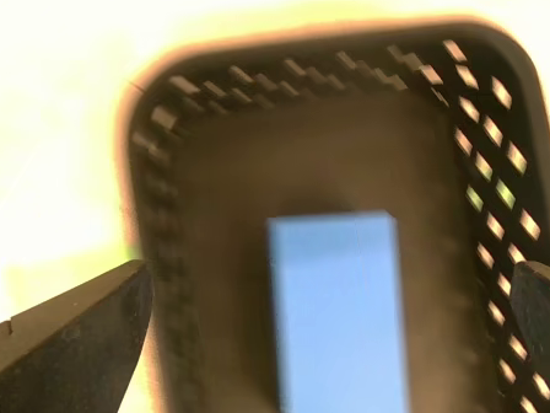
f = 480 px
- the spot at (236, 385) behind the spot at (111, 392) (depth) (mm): 109
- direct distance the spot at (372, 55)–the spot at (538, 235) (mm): 83
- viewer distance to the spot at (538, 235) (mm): 161
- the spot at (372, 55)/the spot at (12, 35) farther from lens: spot at (12, 35)
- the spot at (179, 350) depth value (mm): 162
